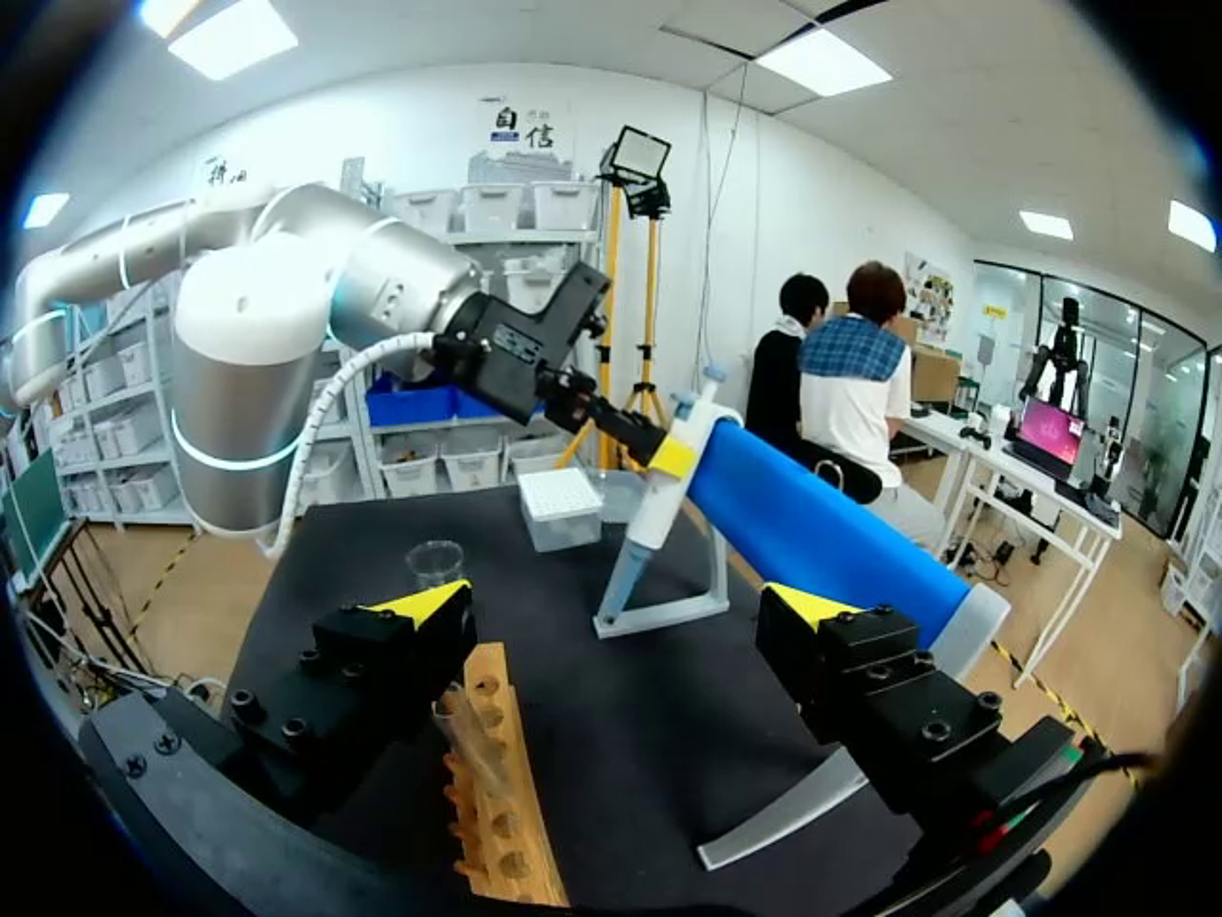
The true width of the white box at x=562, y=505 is 4.2 inches.
